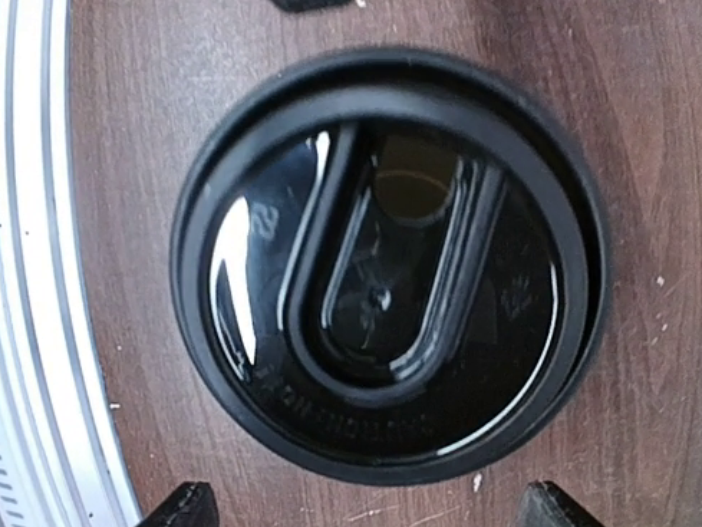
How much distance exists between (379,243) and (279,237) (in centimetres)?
1.6

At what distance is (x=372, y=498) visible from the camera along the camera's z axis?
21.4 cm

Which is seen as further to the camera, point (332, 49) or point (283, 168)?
point (332, 49)

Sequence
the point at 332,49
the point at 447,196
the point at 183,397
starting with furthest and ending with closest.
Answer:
1. the point at 183,397
2. the point at 332,49
3. the point at 447,196

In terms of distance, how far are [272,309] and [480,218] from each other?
0.118ft

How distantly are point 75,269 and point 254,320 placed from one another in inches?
7.43

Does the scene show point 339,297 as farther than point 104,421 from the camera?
No

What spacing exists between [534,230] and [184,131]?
180 millimetres

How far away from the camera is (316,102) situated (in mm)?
71

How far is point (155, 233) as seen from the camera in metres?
0.21

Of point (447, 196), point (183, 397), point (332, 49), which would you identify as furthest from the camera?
point (183, 397)

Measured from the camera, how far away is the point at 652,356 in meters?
0.19

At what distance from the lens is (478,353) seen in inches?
2.97

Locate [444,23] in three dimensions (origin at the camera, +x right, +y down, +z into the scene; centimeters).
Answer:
(4.0, -10.3, 18.9)

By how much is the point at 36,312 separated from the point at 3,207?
0.06 m

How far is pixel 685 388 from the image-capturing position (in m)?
0.19

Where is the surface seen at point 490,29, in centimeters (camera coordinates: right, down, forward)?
(6.0, -10.0, 18.7)

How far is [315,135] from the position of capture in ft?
0.24

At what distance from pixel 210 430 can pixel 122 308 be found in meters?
0.07

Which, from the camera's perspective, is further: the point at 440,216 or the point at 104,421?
the point at 104,421

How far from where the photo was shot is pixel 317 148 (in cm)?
7.3

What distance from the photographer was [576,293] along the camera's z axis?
0.07m

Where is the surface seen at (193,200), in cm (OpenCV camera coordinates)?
(-2.7, -1.1, 7.9)
